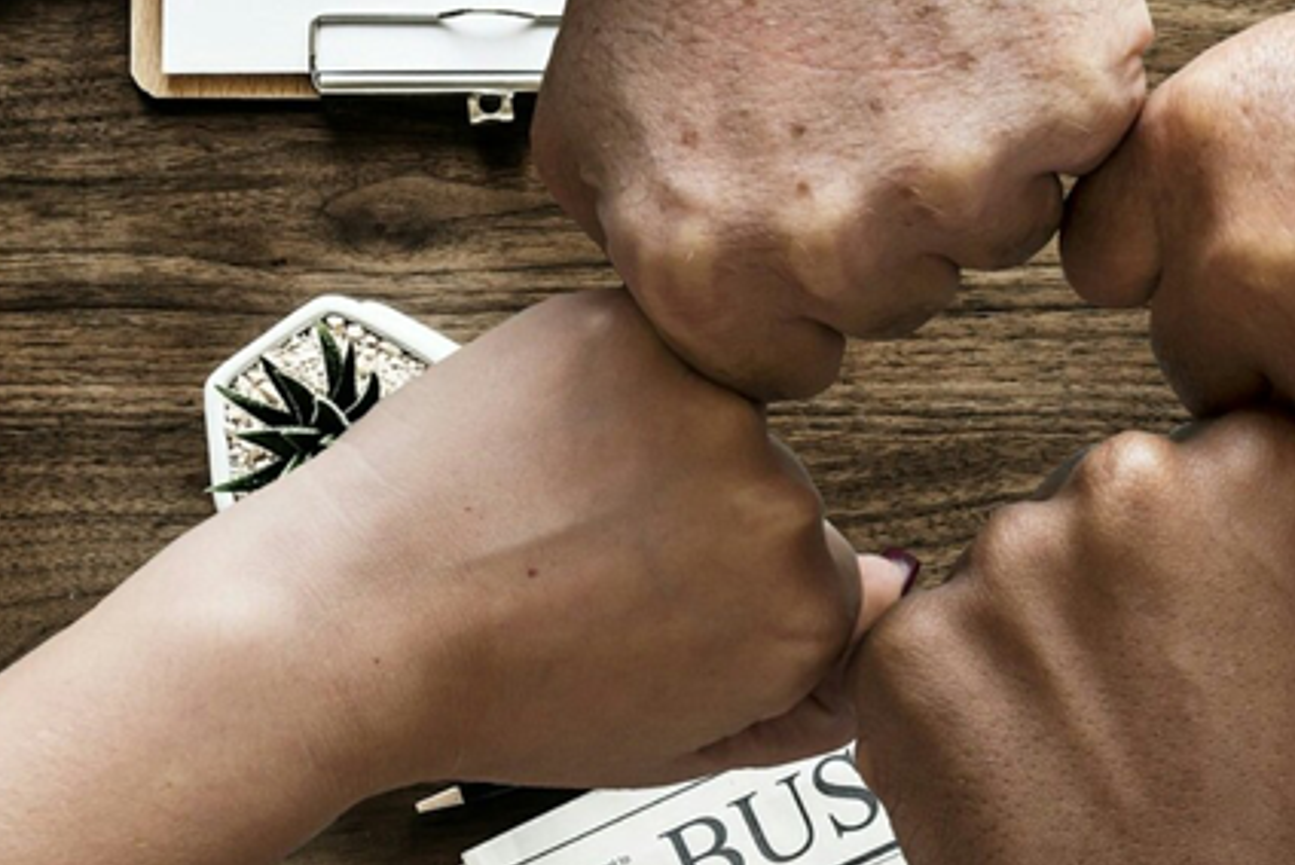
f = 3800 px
How much distance separates the camera from the clipboard seen at column 352, row 50? -> about 44.1 inches
